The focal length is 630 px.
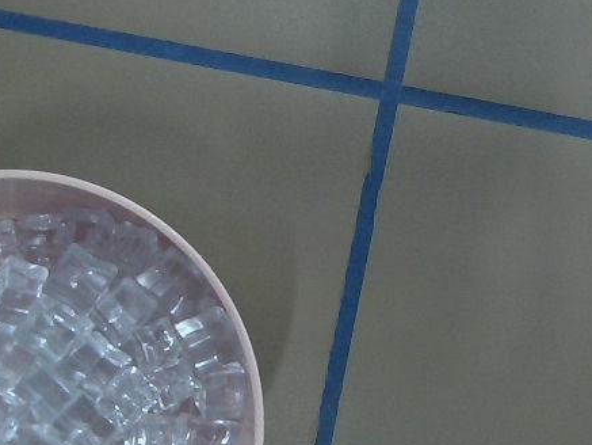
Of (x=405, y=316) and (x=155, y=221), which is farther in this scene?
(x=405, y=316)

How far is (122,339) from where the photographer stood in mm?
289

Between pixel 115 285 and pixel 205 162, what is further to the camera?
pixel 205 162

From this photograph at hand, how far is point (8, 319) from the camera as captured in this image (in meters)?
0.29

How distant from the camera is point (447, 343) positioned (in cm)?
33.7

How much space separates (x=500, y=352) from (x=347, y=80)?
6.65 inches

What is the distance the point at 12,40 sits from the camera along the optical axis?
0.35 metres

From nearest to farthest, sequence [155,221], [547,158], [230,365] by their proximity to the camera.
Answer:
[155,221], [230,365], [547,158]

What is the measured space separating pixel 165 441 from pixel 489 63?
0.830 feet

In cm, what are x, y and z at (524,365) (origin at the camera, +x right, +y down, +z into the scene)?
(12.4, 7.8, 33.4)

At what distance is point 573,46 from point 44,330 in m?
0.30

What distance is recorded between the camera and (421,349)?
1.107 feet

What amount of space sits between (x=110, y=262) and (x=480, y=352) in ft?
0.65

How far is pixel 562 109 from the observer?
33.4 centimetres

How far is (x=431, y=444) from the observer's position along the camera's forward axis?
1.105ft

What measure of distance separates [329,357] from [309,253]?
0.06 m

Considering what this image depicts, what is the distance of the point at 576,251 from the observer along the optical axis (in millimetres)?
333

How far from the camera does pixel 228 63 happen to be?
13.50 inches

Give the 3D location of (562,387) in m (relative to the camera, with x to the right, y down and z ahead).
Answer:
(0.145, 0.089, 0.333)

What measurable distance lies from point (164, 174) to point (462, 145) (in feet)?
0.53

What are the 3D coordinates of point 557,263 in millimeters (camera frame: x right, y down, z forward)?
(141, 22, 334)

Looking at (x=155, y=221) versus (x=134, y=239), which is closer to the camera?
(x=155, y=221)

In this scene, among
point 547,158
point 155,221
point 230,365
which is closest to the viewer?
point 155,221
